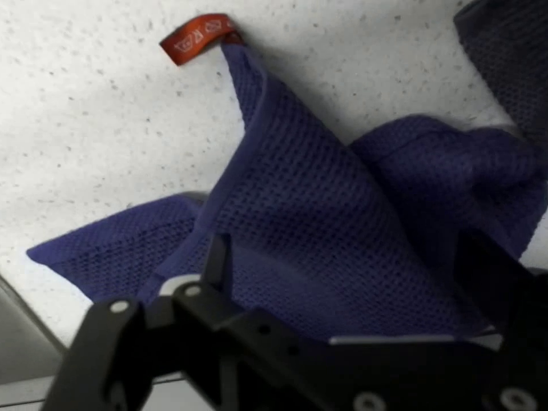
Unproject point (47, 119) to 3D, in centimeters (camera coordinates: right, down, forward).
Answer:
(-11.0, -4.2, 19.9)

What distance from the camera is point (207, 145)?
0.210m

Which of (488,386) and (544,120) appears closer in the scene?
(488,386)

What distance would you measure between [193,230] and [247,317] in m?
0.141

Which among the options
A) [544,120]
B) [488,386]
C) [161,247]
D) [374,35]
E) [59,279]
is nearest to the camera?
[488,386]

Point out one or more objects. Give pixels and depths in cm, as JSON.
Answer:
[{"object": "red fabric tag", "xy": [200, 38], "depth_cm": 17.2}]

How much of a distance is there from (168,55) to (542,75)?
0.166 m

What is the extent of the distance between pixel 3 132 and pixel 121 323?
156 mm

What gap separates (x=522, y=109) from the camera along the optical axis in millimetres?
195

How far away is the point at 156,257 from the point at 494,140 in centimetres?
19.2

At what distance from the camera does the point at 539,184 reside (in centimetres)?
19.8

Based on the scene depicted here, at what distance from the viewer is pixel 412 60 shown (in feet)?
0.608

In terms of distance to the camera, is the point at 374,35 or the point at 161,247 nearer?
the point at 374,35

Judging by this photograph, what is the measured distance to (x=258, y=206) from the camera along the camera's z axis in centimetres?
17.3

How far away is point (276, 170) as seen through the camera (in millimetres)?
164

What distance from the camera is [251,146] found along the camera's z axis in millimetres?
158

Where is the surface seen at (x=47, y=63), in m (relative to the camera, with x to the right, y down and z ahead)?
(-0.101, -0.063, 0.182)

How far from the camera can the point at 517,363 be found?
0.079m
